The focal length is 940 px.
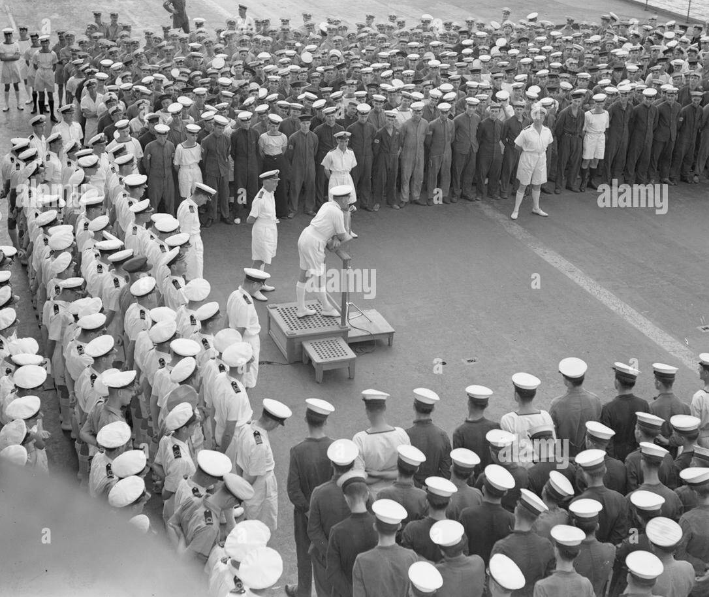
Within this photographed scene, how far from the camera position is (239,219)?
1445 cm

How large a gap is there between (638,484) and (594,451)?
57cm

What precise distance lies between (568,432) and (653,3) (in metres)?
29.5

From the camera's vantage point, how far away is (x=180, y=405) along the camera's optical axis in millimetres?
7169

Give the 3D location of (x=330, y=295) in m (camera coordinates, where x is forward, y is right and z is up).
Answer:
(11.96, -0.31, 0.04)

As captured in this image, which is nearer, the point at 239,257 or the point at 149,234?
the point at 149,234

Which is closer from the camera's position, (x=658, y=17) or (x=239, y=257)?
(x=239, y=257)

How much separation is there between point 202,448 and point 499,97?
939 centimetres

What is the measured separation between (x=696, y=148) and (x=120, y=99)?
9915 millimetres

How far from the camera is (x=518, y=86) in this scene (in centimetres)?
1693

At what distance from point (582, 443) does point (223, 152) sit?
780 cm

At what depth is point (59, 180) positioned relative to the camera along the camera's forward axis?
1266 cm

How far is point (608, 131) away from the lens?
15.7 m

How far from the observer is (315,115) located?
15.0 meters

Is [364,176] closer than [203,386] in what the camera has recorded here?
No

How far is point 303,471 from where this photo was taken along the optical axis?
22.7 ft

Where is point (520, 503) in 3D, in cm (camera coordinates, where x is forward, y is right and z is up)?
(597, 106, -131)

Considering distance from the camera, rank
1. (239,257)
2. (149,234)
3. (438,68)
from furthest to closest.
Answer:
(438,68)
(239,257)
(149,234)

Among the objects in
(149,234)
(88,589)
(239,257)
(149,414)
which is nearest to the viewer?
(88,589)

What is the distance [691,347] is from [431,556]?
639cm

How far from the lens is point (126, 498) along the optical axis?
6334 millimetres

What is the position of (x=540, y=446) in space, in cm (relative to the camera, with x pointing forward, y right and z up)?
(737, 146, -116)

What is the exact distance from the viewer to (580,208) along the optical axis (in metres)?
15.3
